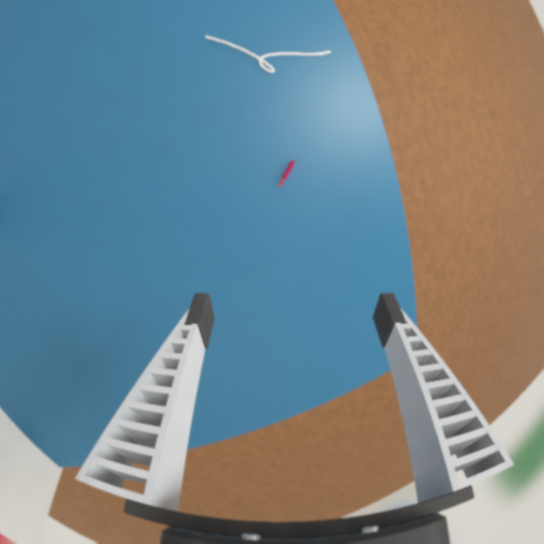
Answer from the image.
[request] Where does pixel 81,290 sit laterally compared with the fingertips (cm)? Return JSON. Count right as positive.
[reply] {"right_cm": -32.5}
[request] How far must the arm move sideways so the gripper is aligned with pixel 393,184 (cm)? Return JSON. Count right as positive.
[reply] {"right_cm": 18.8}
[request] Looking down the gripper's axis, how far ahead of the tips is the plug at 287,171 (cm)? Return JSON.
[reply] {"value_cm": 26.8}
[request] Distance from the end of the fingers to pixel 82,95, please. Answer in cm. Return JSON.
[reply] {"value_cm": 42.7}
